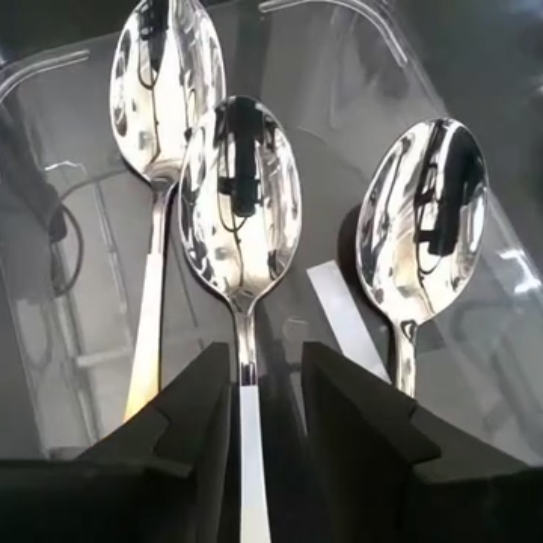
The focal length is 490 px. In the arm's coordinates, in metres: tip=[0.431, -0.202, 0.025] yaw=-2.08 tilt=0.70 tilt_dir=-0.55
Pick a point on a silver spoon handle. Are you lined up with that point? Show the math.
Silver spoon handle: pixel (246, 341)
Spot straight below the gripper: (255, 374)
Gap right in the image ~ -0.001 m
Gap up in the image ~ 0.008 m
Image right, in the arm's axes = (cos(yaw), sin(yaw)) = (cos(-2.08), sin(-2.08)) = (-0.487, -0.873)
Image up, in the arm's axes = (-sin(yaw), cos(yaw)) = (0.873, -0.487)
Move = gap right * image right + gap up * image up = -0.001 * (-0.487, -0.873) + 0.008 * (0.873, -0.487) = (0.007, -0.003) m
New position = tip + move = (0.431, -0.202) + (0.007, -0.003) = (0.438, -0.205) m
Distance to move = sqrt(0.007**2 + (-0.003)**2) = 0.008 m
Lined up (within 0.02 m)? 0.008 < 0.02, so yes
